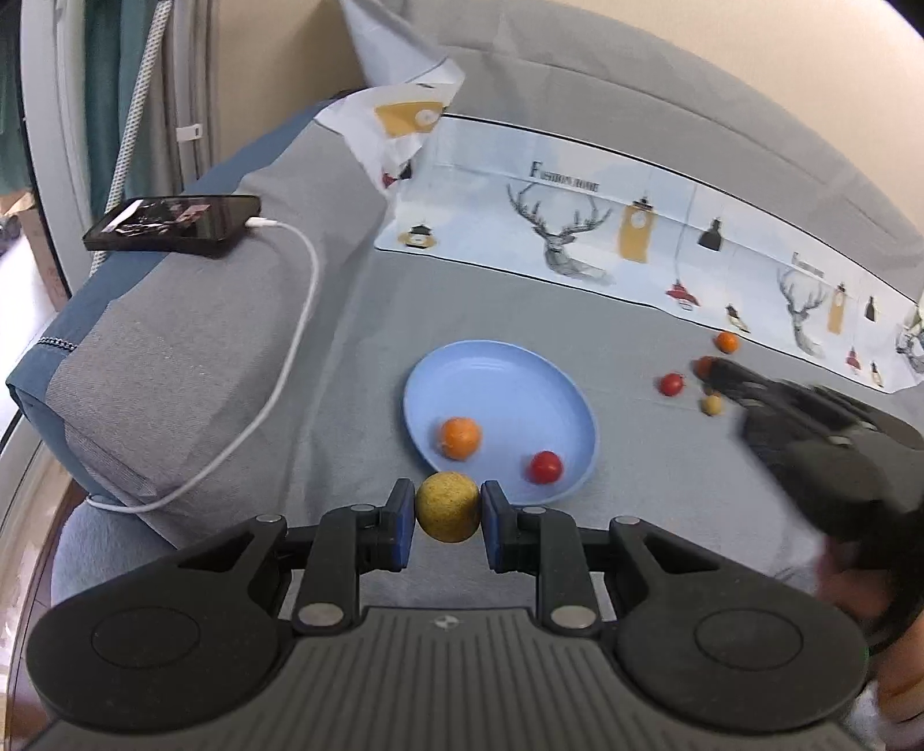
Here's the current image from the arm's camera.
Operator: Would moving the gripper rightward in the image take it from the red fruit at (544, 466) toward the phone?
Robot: no
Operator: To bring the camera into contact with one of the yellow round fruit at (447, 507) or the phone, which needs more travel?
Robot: the phone
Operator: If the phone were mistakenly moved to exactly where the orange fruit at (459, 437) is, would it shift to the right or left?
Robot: right
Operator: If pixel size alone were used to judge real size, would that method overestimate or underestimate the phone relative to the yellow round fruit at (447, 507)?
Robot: underestimate
